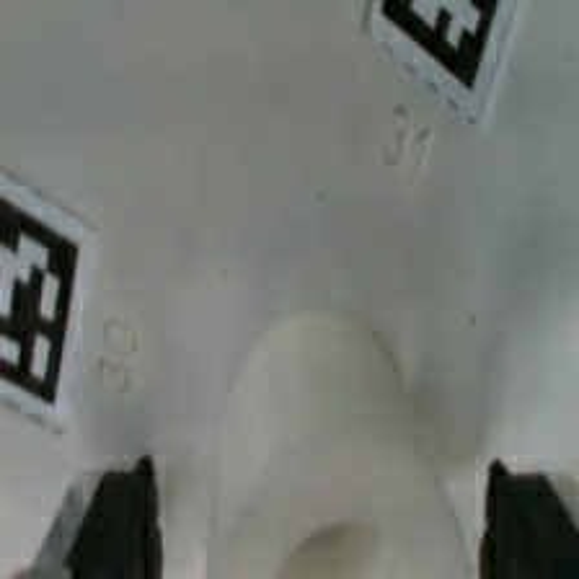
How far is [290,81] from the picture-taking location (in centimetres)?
7.5

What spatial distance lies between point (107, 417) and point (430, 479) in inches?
2.43

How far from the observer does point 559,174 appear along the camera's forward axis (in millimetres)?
84

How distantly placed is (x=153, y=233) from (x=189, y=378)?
0.059 feet

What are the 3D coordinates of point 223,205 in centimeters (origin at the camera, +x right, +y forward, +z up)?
(-1.3, 7.7, 0.8)

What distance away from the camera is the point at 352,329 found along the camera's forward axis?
0.270ft

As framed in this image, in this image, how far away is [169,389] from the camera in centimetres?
8.3

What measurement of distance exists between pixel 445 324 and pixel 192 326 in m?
0.053

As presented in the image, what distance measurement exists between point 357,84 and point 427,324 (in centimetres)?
3.3

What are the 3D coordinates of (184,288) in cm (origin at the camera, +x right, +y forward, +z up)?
(-2.1, 7.9, 0.0)

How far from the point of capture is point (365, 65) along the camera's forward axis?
7.6cm

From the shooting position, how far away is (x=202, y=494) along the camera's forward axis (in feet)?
0.289

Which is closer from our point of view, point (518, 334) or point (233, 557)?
point (233, 557)

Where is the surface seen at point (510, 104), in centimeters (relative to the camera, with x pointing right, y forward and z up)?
(4.2, 8.0, 2.0)

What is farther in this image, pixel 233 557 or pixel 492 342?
pixel 492 342

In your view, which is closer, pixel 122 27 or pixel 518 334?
pixel 122 27

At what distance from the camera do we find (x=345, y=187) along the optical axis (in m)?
0.079

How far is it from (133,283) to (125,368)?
10 mm

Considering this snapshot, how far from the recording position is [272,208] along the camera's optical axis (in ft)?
0.257

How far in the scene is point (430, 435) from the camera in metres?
0.092
